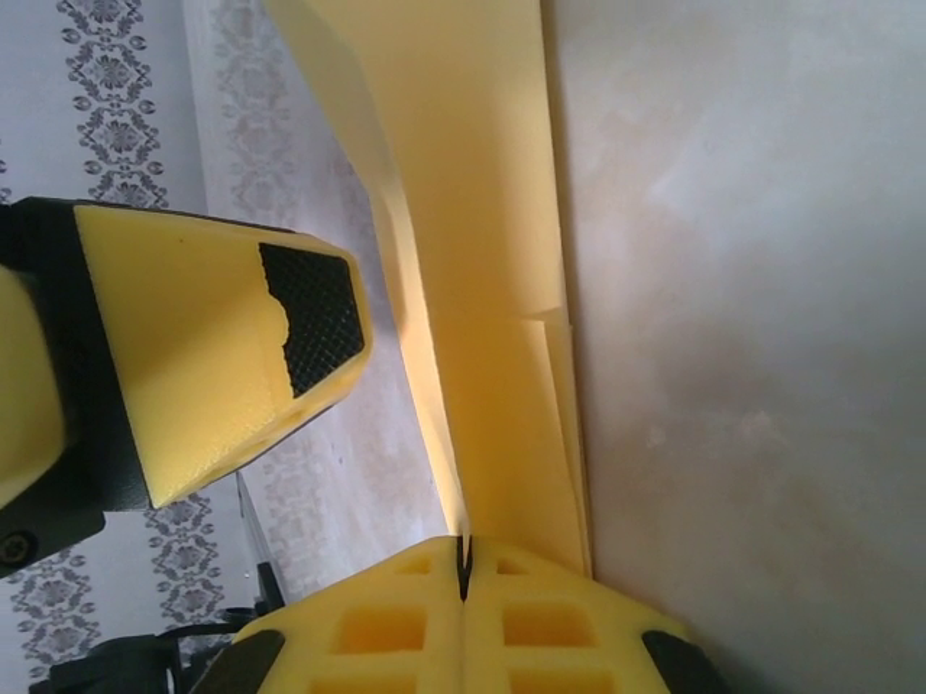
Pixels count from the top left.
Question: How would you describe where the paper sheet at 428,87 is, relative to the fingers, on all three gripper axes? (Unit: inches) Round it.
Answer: left: 0, up: 3 and forward: 1

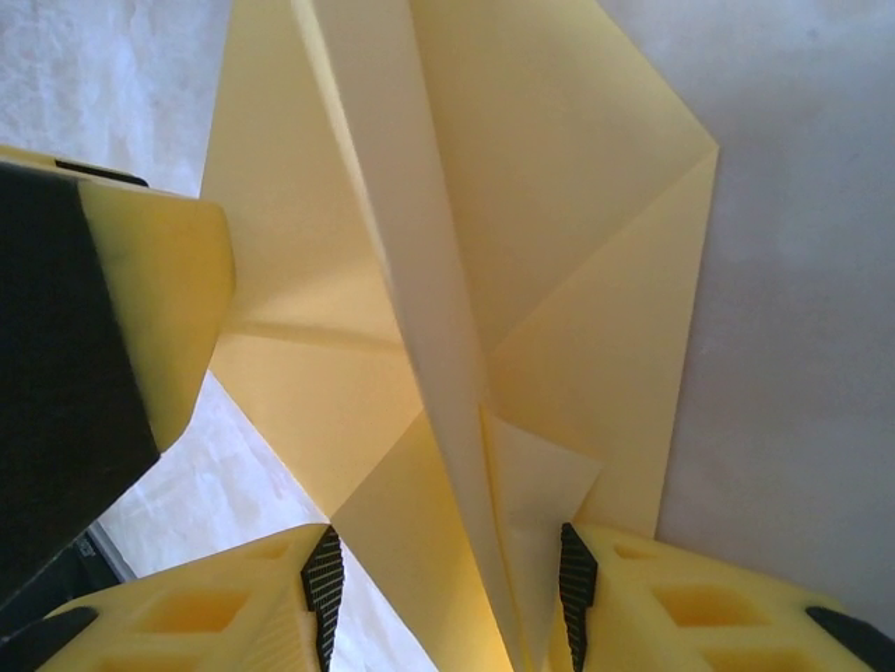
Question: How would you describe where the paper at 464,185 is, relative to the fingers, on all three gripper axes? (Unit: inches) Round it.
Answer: right: 0, up: 2 and forward: 1

